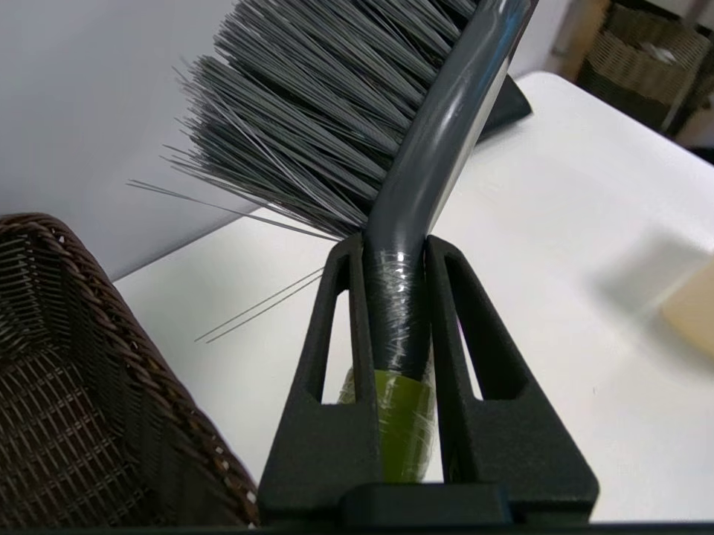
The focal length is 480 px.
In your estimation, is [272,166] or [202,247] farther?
[202,247]

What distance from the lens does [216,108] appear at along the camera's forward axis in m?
0.135

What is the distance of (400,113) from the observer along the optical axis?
0.442 feet

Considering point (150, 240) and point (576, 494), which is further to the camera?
point (150, 240)

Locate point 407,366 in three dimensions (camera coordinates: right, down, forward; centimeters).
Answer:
(1.1, 2.3, 10.8)

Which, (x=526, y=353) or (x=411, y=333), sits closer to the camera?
(x=411, y=333)

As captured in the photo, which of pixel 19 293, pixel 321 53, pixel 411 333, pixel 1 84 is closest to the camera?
pixel 411 333

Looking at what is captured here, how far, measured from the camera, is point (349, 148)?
13.5cm

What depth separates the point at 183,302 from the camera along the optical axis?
0.394 m

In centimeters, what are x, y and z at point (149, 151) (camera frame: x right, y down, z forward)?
(-15.3, -8.5, 35.3)

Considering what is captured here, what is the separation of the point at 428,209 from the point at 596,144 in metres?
0.503

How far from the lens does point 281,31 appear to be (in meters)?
0.134

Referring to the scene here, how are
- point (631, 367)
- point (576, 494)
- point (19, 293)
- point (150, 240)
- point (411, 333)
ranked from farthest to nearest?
1. point (150, 240)
2. point (631, 367)
3. point (19, 293)
4. point (411, 333)
5. point (576, 494)

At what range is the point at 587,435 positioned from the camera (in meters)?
0.335

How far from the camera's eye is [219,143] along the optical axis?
13.8cm

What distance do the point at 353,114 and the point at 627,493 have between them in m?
0.317

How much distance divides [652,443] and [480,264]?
0.614 ft

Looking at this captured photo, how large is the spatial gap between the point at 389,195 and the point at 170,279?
32.9 cm

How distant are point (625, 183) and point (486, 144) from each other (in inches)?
5.91

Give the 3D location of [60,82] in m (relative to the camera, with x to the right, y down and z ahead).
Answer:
(-0.177, -0.110, 0.287)

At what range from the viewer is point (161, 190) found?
381 mm

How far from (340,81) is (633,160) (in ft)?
1.655

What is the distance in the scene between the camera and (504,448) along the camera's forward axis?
0.070 metres
